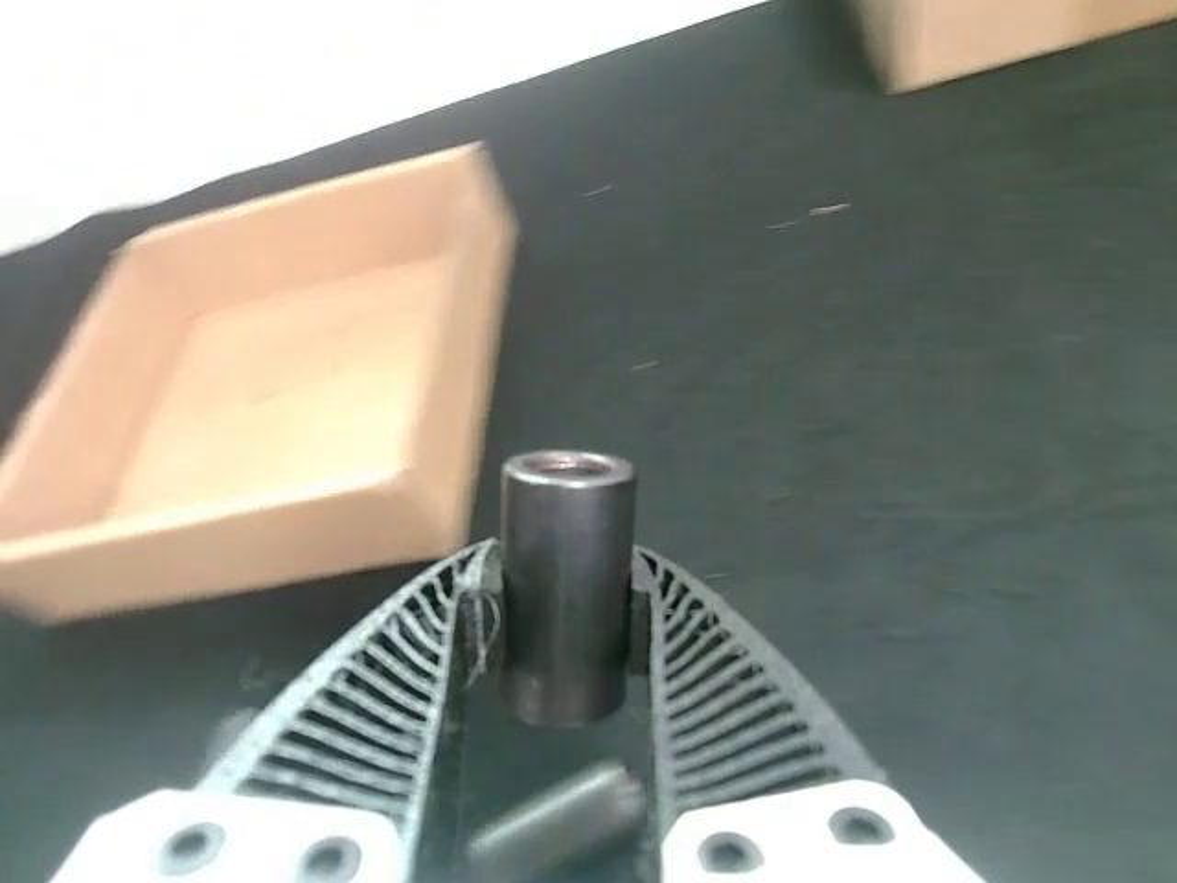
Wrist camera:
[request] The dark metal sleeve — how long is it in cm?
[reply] 4 centimetres
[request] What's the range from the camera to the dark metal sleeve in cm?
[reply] 12 centimetres
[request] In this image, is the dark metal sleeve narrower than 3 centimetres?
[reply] Yes
